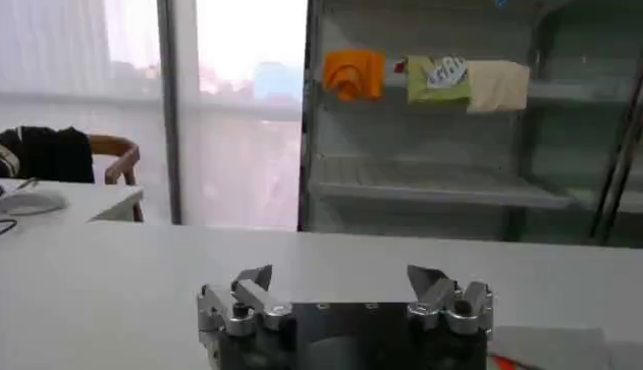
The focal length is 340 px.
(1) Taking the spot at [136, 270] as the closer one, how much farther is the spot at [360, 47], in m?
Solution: 0.96 m, approximately.
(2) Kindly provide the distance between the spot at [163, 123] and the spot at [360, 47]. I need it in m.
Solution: 1.04 m or so.
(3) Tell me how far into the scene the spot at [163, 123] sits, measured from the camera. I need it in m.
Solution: Estimated at 1.70 m.
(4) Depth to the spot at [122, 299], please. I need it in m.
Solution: Maybe 0.38 m.
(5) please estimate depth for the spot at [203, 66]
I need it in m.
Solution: The spot at [203, 66] sits about 1.62 m away.
